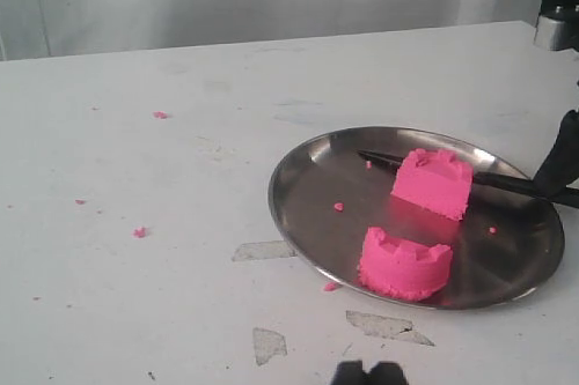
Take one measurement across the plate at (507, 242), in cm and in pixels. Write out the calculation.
Physical span ~ 25.4 cm
Edges: (269, 197), (563, 239)
Apparent span = sqrt((563 - 269)**2 + (239 - 197)**2) = 297 px
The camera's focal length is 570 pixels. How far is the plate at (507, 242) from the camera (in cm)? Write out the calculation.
Depth = focal length * physical span / apparent span = 570 * 25.4 / 297 = 48.7 cm
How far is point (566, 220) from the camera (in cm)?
54.1
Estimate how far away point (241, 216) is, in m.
0.476
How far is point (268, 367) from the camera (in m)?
0.366
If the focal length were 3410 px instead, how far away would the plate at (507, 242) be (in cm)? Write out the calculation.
Depth = focal length * physical span / apparent span = 3410 * 25.4 / 297 = 291.6 cm
